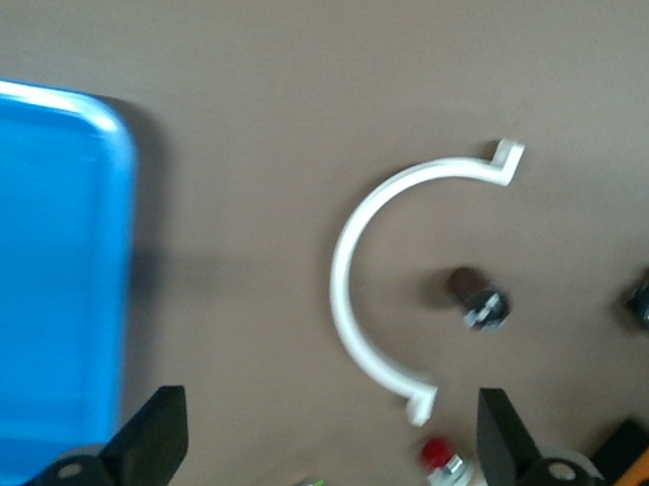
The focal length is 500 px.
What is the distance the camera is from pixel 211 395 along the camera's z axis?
360mm

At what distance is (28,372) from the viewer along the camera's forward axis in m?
0.354

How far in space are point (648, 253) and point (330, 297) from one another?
8.89 inches

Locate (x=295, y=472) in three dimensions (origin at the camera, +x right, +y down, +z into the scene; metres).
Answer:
(-0.021, 0.169, 0.373)

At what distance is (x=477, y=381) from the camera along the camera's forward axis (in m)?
0.356

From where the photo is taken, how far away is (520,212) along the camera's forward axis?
329 millimetres

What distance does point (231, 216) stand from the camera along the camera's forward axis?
0.331 metres

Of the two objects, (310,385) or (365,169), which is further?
(310,385)

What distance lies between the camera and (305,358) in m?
0.353

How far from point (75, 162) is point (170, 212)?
6.5 centimetres

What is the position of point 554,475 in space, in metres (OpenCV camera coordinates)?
(0.048, 0.049, 0.101)

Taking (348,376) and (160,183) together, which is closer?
(160,183)

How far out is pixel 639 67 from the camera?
0.306m

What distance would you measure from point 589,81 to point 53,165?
346 millimetres

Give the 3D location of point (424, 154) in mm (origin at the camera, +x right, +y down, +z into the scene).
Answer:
(65, -58, 321)

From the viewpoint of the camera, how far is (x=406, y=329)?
1.141 ft

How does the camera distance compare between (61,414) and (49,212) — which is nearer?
(49,212)

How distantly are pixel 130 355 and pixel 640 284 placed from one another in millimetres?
360

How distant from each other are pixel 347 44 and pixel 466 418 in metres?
0.275

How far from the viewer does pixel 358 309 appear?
34.4cm

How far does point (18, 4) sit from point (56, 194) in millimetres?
114
